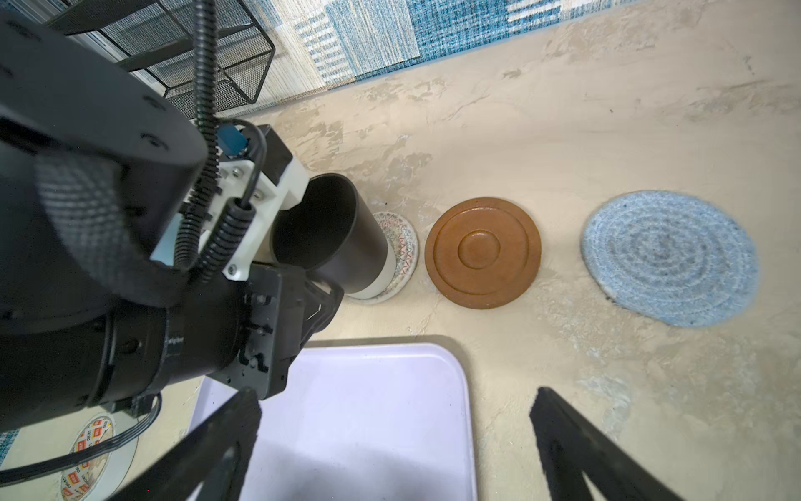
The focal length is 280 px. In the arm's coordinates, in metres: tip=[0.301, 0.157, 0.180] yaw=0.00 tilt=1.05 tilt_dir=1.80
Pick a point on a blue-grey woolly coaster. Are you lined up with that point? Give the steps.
Blue-grey woolly coaster: pixel (668, 253)
Going straight down, the gripper lands at: (471, 422)
Error right in the picture ~ 0.171 m
Error up in the picture ~ 0.110 m
Picture right, in the arm's axes = (cos(yaw), sin(yaw)) = (cos(0.00), sin(0.00)) = (1.000, 0.000)
Picture up, in the arm's axes = (-sin(yaw), cos(yaw)) = (0.000, 1.000)
Move = error right * picture right + error up * picture up = 0.171 * (1.000, 0.000) + 0.110 * (0.000, 1.000) = (0.171, 0.110) m
New position = tip + move = (0.301, 0.157) + (0.171, 0.110) = (0.472, 0.267) m
Length of the move = sqrt(0.171**2 + 0.110**2) = 0.203 m
Lined up (within 0.02 m)? 0.203 >= 0.02, so no
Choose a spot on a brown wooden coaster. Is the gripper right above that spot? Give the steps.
Brown wooden coaster: pixel (482, 244)
Going straight down, the gripper lands at: (471, 422)
Error right in the picture ~ 0.031 m
Error up in the picture ~ 0.143 m
Picture right, in the arm's axes = (cos(yaw), sin(yaw)) = (cos(0.00), sin(0.00)) = (1.000, 0.000)
Picture up, in the arm's axes = (-sin(yaw), cos(yaw)) = (0.000, 1.000)
Move = error right * picture right + error up * picture up = 0.031 * (1.000, 0.000) + 0.143 * (0.000, 1.000) = (0.031, 0.143) m
New position = tip + move = (0.301, 0.157) + (0.031, 0.143) = (0.332, 0.300) m
Length of the move = sqrt(0.031**2 + 0.143**2) = 0.146 m
Lined up (within 0.02 m)? 0.146 >= 0.02, so no
